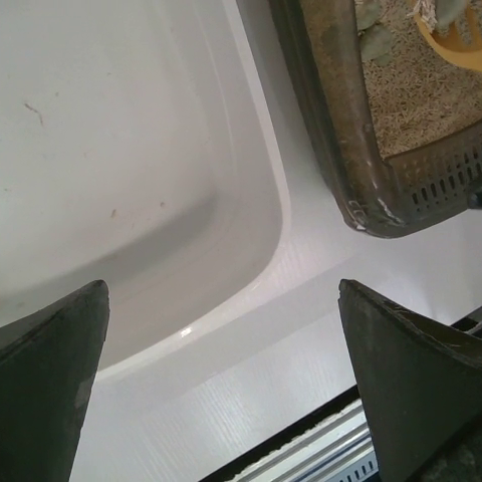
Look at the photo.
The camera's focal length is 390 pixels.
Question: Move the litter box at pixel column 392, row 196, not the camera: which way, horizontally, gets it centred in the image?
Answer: left

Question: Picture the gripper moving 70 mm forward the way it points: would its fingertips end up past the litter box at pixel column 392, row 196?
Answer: no

